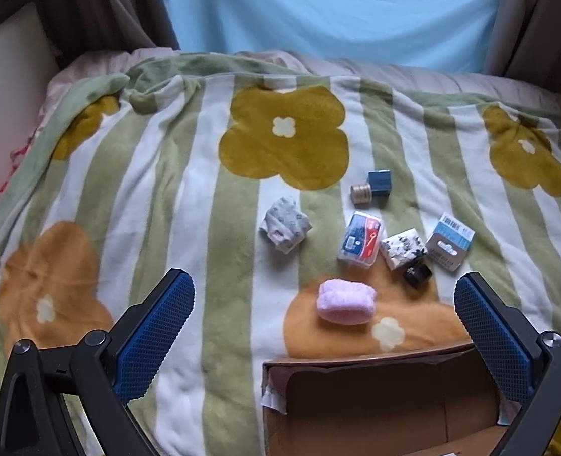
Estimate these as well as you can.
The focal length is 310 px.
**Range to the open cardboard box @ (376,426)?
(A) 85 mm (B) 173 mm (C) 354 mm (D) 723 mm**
(C)

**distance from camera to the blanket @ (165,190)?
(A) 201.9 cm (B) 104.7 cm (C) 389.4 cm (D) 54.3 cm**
(D)

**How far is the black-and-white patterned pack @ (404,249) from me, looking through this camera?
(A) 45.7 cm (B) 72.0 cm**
(A)

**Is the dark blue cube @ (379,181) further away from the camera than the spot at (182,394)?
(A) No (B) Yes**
(B)

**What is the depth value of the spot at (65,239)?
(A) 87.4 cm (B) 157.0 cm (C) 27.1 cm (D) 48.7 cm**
(D)

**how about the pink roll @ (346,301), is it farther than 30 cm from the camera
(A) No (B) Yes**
(B)

